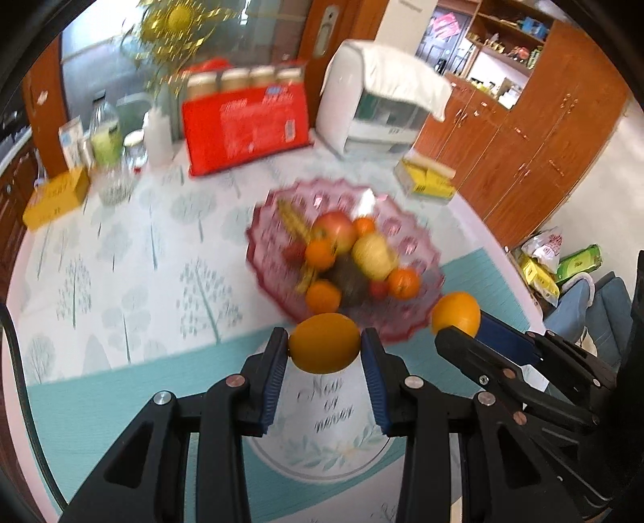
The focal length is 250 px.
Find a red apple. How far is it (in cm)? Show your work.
Pixel: (334, 225)
Endpoints: (318, 217), (354, 242)
Apparent size = sqrt((354 - 318)**2 + (242 - 217)**2) = 44 px
Real size ~ 6.2 cm
Distance from the camera = focal length * real size / apparent size = 250 * 6.2 / 44 = 35.2 cm
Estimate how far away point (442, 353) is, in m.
0.12
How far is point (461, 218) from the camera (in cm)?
55.2
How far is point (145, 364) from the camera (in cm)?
23.2
